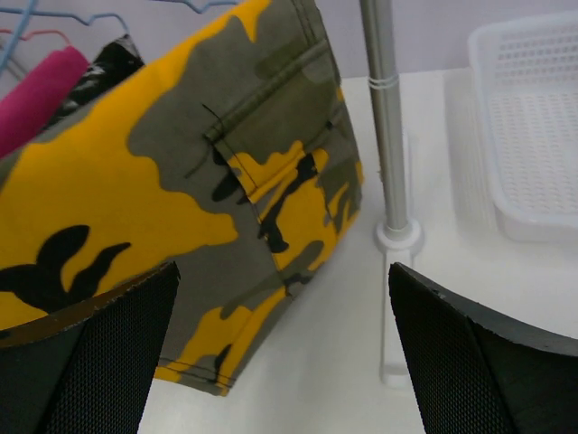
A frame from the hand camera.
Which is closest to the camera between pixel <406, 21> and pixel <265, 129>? pixel <265, 129>
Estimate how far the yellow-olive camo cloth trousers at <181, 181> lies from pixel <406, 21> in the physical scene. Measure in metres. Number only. 0.540
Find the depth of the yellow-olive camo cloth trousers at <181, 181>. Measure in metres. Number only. 0.217
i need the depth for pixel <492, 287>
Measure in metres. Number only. 0.411
